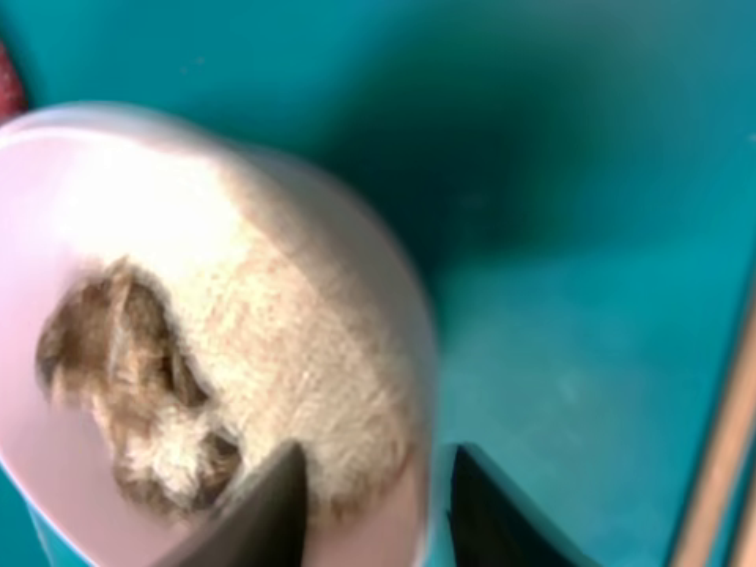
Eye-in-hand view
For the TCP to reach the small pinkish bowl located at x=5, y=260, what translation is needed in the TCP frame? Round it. I'd say 9 cm left, 3 cm up and 4 cm forward.
